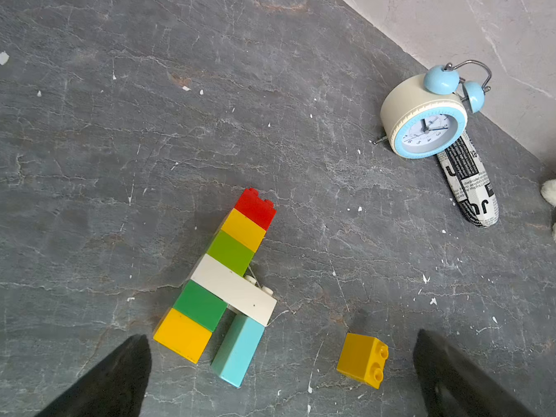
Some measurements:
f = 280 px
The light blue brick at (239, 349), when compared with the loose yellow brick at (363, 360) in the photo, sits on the left.
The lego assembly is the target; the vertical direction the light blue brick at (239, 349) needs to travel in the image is up.
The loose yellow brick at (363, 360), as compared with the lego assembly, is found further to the right in the image.
